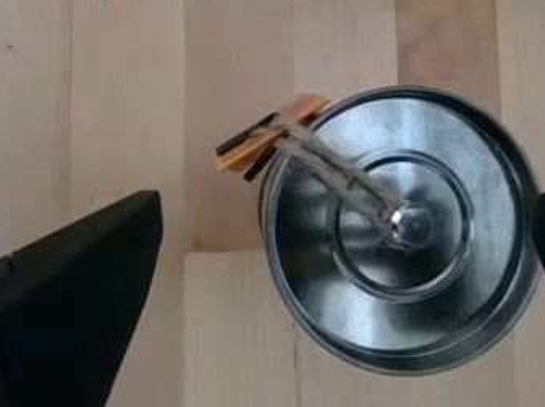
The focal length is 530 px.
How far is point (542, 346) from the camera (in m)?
0.23
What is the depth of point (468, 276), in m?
0.13
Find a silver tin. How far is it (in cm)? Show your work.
Location: (409, 309)
Opposite edges: (399, 88), (399, 373)
Span in the image = 373 − 88 = 285 px
Physical span ≈ 7.1 cm
Distance = focal length × physical span / span in the image = 530 × 7.1 / 285 = 13.2 cm
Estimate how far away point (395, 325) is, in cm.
12.8
